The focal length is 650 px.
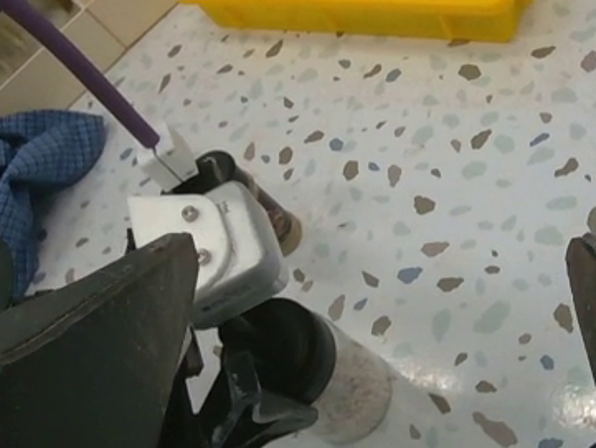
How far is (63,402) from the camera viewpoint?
99 mm

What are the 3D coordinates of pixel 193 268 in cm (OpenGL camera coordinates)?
(-2.4, -1.0, -15.7)

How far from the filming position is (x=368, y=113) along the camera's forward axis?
55.8cm

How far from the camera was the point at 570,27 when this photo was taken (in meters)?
0.497

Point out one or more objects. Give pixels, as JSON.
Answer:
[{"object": "squat clear bottle", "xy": [339, 384]}]

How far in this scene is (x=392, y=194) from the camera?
0.509m

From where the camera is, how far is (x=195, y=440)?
0.302 metres

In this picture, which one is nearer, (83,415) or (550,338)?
(83,415)

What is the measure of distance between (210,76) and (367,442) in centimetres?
41.3

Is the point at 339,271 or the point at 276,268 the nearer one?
the point at 276,268

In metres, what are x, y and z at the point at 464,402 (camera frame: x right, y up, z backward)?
(0.106, -0.113, -0.412)

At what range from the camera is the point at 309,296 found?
1.655ft

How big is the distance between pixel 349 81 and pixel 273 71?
9.3cm

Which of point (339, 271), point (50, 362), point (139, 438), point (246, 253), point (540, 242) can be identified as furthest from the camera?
point (339, 271)

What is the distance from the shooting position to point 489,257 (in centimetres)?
44.6

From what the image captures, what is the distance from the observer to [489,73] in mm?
516

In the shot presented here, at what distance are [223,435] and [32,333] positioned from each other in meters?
0.207

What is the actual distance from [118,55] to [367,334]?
489 mm
